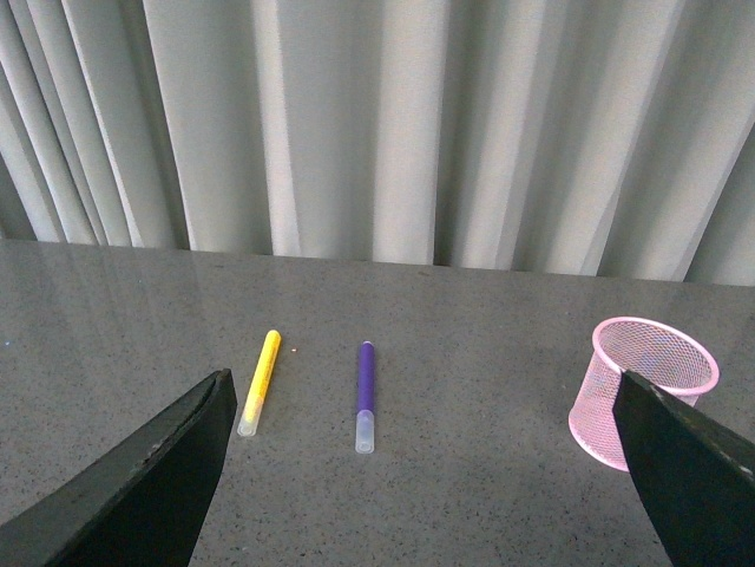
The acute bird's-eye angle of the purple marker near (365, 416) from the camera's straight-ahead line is 2 deg.
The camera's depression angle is 30 deg.
